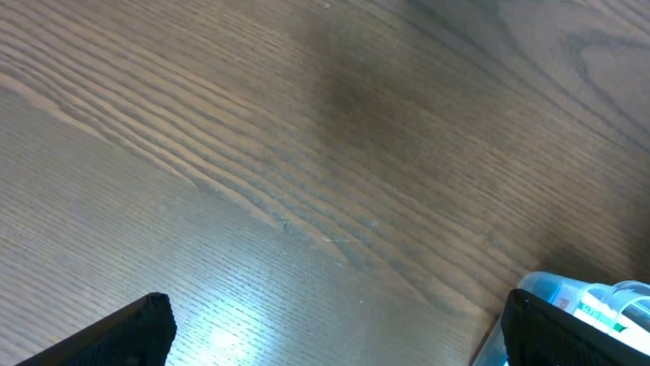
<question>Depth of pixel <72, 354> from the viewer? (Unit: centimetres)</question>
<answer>6.5</answer>
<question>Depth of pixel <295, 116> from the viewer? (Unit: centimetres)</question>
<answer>28.9</answer>
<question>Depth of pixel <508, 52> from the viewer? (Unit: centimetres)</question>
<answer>29.5</answer>
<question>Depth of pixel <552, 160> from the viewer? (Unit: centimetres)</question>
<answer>29.1</answer>
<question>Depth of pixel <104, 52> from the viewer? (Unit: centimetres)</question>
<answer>28.9</answer>
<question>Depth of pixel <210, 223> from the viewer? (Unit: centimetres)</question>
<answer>28.3</answer>
